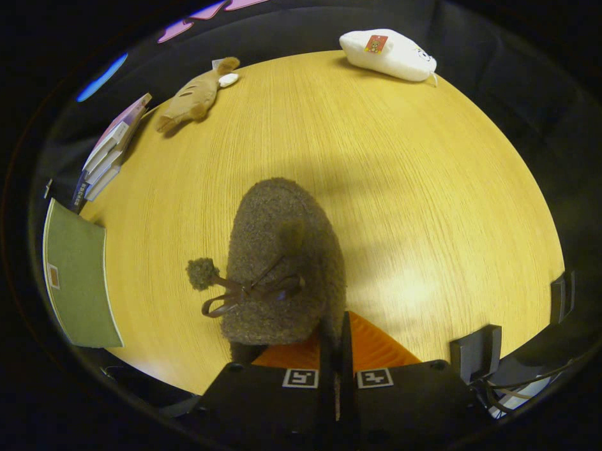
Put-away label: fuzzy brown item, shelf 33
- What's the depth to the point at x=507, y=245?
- 13.7 cm
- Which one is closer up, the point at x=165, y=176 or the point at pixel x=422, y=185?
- The point at pixel x=422, y=185
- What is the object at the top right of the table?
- A white, rounded, soft-looking item with a label
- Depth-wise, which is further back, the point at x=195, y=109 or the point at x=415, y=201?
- The point at x=195, y=109
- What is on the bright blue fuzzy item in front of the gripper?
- It's brown, not blue; it has a bow.
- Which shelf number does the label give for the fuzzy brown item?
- The label says it goes on shelf 33.
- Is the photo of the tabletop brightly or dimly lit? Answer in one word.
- Brightly
